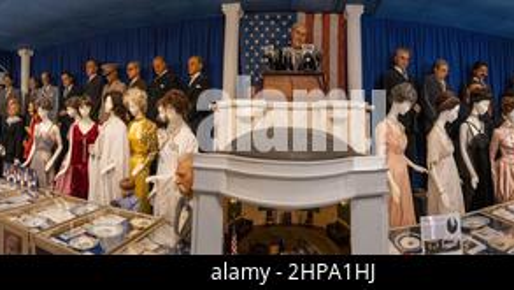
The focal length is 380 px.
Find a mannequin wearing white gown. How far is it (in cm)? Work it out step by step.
Location: (169, 167)
Opposite edges: (164, 243), (178, 95)
Size in pixels = √((178 − 164)² + (243 − 95)²) = 149 px
Physical size ≈ 159.4 cm
Distance = focal length × physical size / size in pixels = 380 × 159.4 / 149 = 406.5 cm
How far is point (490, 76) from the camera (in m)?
4.48
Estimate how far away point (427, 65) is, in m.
4.62
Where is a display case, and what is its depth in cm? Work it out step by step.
Location: (93, 232)
Opposite edges: (34, 246), (157, 220)
Size in pixels = √((157 − 34)² + (246 − 220)²) = 126 px
Physical size ≈ 89.4 cm
Distance = focal length × physical size / size in pixels = 380 × 89.4 / 126 = 269.6 cm
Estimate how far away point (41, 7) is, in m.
4.21
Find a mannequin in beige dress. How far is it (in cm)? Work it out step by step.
Location: (397, 155)
Opposite edges: (397, 85), (400, 225)
Size in pixels = √((400 − 397)² + (225 − 85)²) = 140 px
Physical size ≈ 149.6 cm
Distance = focal length × physical size / size in pixels = 380 × 149.6 / 140 = 406.1 cm
